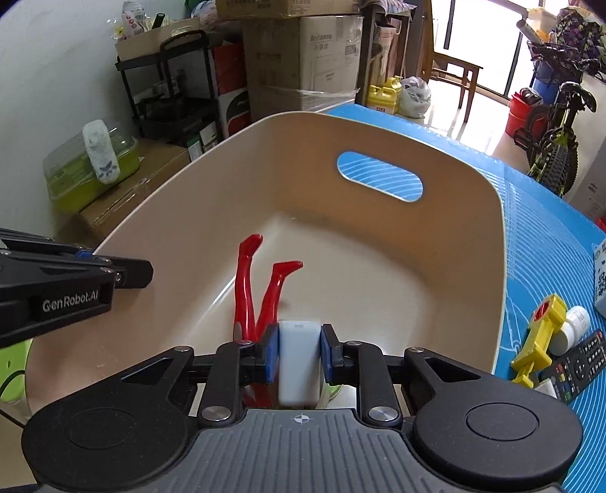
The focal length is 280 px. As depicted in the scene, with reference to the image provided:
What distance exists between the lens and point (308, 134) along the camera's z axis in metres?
0.233

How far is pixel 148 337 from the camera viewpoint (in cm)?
18.8

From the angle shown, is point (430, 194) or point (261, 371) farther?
point (430, 194)

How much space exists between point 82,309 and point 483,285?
0.219 meters

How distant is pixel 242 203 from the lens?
24.0 centimetres

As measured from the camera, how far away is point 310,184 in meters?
0.272

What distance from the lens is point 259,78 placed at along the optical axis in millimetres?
815

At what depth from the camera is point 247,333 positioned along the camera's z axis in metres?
0.165

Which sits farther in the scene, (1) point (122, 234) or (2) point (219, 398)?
(1) point (122, 234)

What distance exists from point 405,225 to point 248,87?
0.925 metres

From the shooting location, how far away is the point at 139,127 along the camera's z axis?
911mm

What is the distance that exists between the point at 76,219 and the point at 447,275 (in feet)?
3.444

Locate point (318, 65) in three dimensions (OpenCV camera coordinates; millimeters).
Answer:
(57, -653, 745)

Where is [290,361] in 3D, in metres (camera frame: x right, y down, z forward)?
(-0.004, 0.041, 0.119)

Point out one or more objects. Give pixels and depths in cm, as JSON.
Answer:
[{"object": "white charger", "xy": [297, 360], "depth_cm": 11.9}, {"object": "beige bin", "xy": [500, 265], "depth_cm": 12.9}]

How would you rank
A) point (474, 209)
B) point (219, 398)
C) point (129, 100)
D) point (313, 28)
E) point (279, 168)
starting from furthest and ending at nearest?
point (129, 100) > point (313, 28) > point (279, 168) > point (474, 209) > point (219, 398)

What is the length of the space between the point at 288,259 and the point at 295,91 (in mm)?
754

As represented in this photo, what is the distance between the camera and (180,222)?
18.6 centimetres
